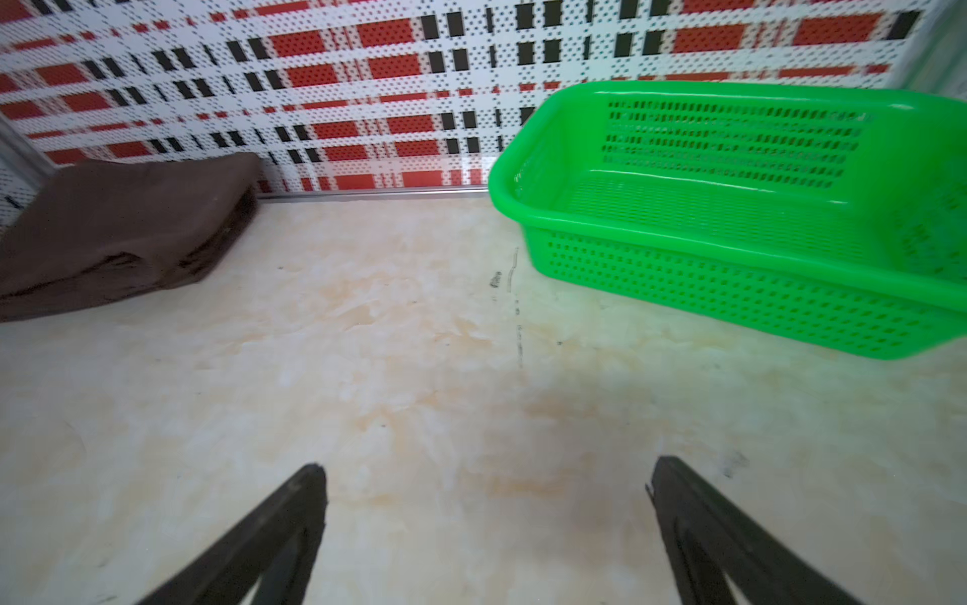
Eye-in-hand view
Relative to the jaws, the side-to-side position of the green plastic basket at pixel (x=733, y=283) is 18 centimeters to the right.
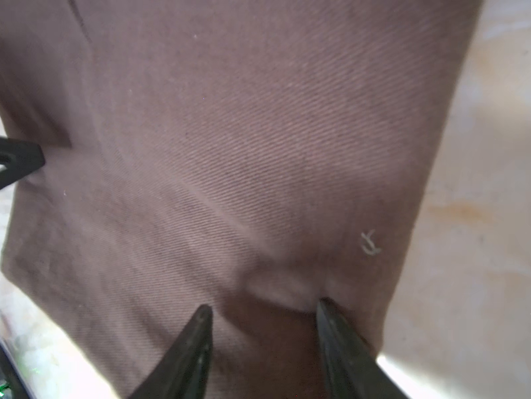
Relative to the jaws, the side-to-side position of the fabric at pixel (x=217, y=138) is 2 centimeters to the left.
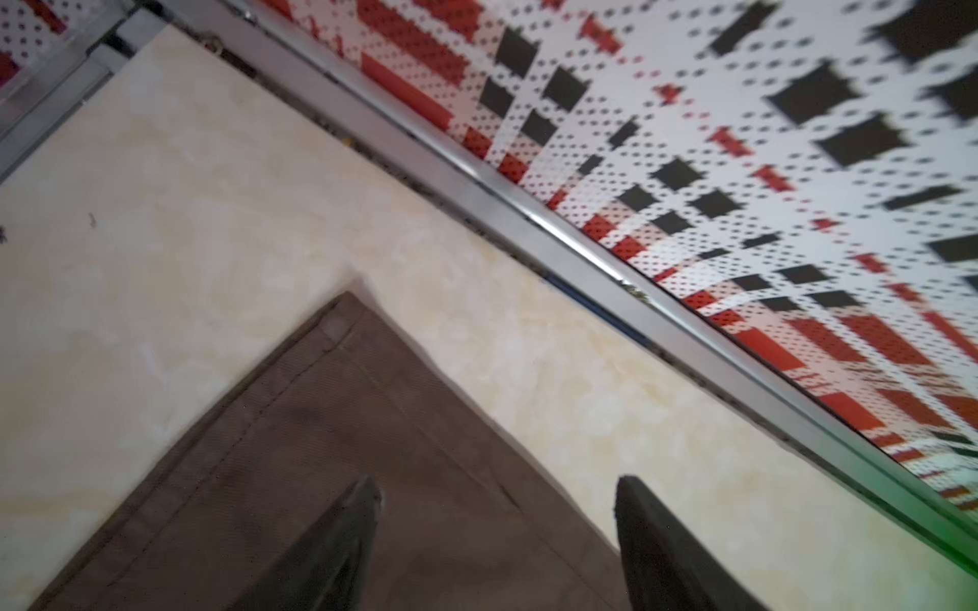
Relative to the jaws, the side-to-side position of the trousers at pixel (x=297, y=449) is 10 centimeters to the left.
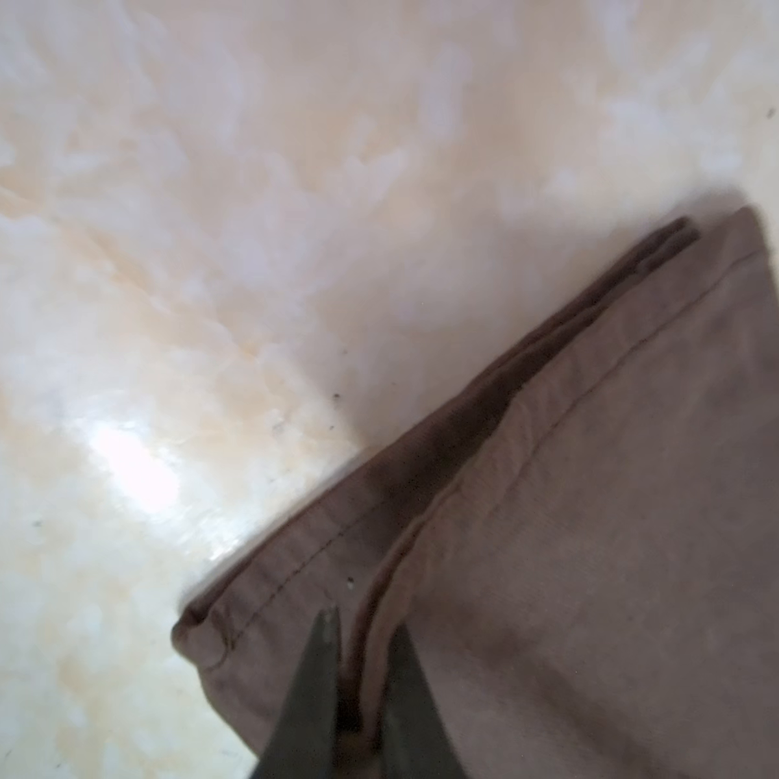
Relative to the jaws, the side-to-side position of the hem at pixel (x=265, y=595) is 3 centimeters to the left.
